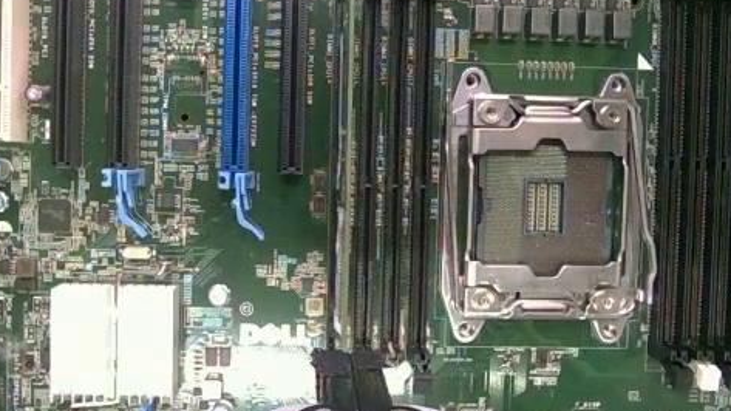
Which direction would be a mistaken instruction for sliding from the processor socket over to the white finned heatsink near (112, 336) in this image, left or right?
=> right
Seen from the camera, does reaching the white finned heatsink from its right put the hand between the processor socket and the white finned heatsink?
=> yes
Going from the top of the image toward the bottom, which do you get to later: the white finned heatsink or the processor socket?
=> the white finned heatsink
